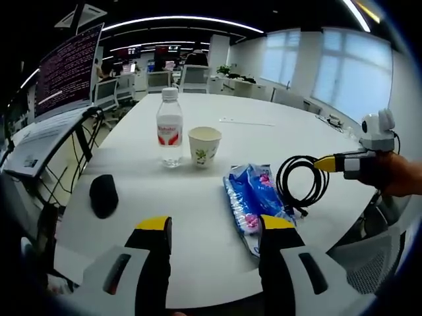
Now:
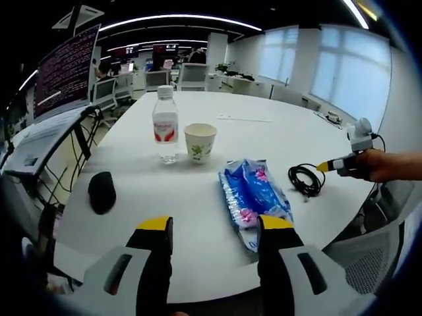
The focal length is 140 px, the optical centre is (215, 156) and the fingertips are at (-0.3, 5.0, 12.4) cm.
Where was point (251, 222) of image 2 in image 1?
[257, 227]
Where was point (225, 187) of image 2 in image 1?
[230, 192]
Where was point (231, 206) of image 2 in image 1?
[236, 211]
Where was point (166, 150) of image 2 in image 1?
[170, 153]
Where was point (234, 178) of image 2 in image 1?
[238, 182]
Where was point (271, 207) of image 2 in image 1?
[276, 213]
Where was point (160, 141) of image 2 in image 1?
[164, 144]
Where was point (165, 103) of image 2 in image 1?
[169, 105]
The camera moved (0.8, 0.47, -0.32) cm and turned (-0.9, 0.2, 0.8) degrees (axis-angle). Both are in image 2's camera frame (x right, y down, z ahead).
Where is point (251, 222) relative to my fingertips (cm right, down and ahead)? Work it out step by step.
Match in image 1: (257, 227)
Lens distortion: too large to triangulate
Depth ≈ 20.0 cm
Right of the camera ≈ 5.9 cm
Down from the camera ≈ 10.5 cm
From the fingertips = (right, down, depth) - fingertips = (5.9, 10.5, 20.0) - (-0.3, 5.0, 12.4) = (6.2, 5.5, 7.6) cm
If I closed now, would that point be between the fingertips? no
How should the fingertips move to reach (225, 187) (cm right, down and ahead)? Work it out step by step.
Match in image 1: (230, 192)
Lens distortion: small
Without the rotation = (230, 192) rotated by (0.9, -0.2, -0.8) degrees = (230, 189)
Shift in x = 230 - 225 = 5 px, too small to triangulate
Depth ≈ 25.5 cm
Right of the camera ≈ 2.0 cm
Down from the camera ≈ 5.7 cm
From the fingertips = (right, down, depth) - fingertips = (2.0, 5.7, 25.5) - (-0.3, 5.0, 12.4) = (2.3, 0.7, 13.1) cm
If I closed now, would that point be between the fingertips? no
